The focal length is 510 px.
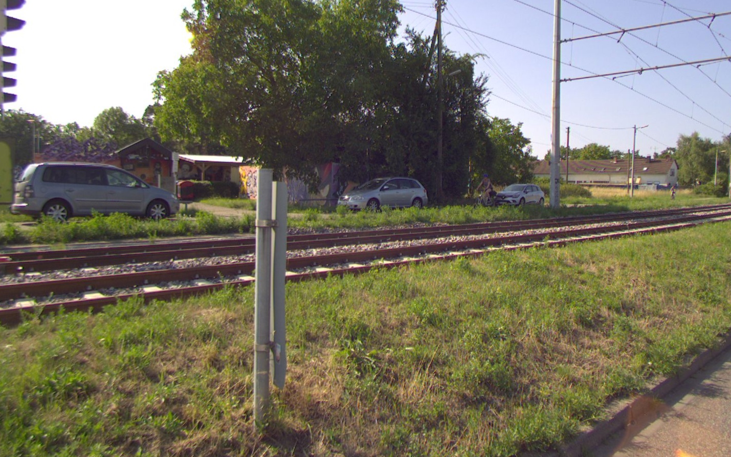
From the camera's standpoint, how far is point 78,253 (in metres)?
8.67

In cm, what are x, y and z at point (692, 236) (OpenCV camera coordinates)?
(694, 15, 1082)

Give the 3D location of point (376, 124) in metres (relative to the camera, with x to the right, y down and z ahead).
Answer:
(0.57, -5.34, 26.84)

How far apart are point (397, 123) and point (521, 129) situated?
33.0 meters

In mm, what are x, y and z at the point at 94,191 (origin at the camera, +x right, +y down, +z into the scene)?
(-7521, -993, 14041)

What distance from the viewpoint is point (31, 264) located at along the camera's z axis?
22.9 feet

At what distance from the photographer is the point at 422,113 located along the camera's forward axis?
27039 mm

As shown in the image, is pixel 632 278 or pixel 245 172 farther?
pixel 245 172

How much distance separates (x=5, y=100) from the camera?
355 inches

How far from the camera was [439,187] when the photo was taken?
28.8m

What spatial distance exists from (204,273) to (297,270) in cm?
139

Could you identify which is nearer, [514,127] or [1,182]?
[1,182]

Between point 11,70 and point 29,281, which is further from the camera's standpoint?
point 11,70

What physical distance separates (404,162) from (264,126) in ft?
29.0

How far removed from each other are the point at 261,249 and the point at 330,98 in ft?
64.2

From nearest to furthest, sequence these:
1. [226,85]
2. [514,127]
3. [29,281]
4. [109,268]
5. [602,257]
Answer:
[29,281], [109,268], [602,257], [226,85], [514,127]

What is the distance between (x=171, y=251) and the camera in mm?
9654

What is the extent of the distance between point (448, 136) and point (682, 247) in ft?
68.1

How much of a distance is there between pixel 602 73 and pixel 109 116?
55534mm

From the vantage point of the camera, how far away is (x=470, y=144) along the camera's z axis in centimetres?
3139

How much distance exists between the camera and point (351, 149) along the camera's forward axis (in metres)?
27.7

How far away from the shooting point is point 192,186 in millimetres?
36686

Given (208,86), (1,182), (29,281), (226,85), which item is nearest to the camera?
(29,281)
